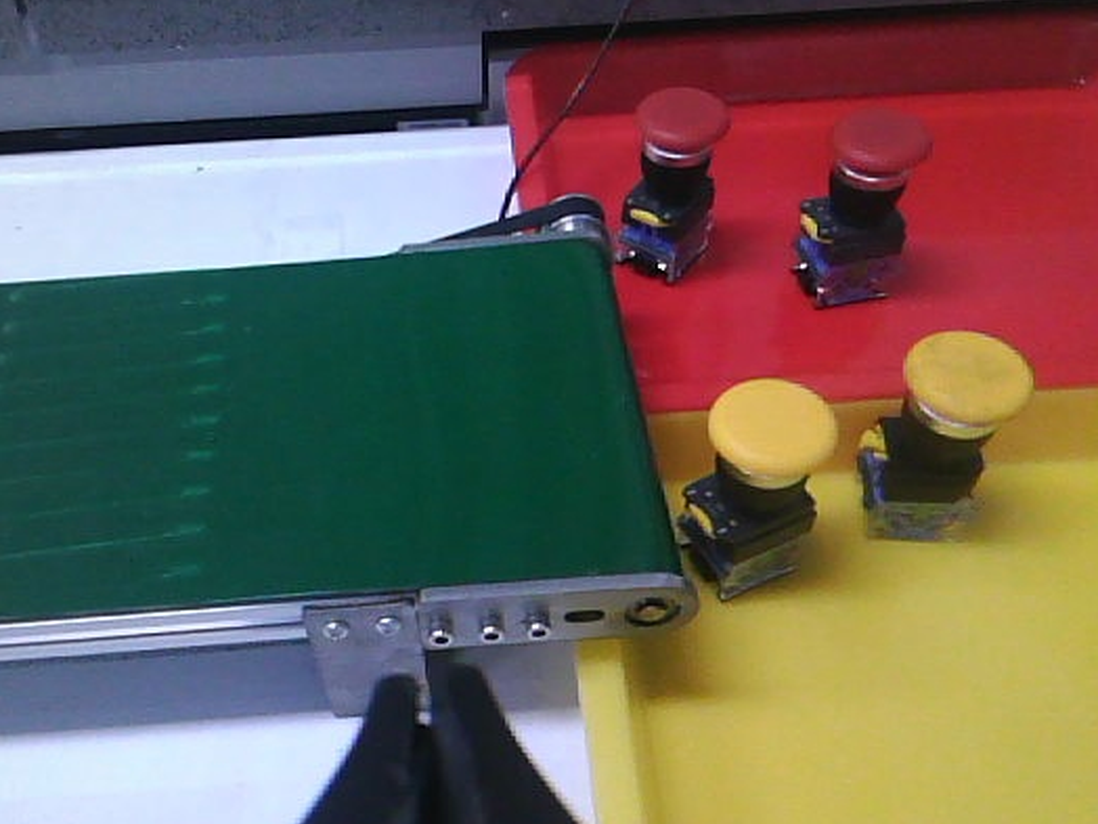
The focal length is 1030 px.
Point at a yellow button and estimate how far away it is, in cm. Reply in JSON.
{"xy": [770, 426], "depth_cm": 31.4}
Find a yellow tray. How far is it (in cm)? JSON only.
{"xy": [847, 768], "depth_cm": 32.5}
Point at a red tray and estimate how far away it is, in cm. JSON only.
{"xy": [1002, 258], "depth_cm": 46.3}
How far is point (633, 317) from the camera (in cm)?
45.4
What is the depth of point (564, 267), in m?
0.377
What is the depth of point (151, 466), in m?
0.330
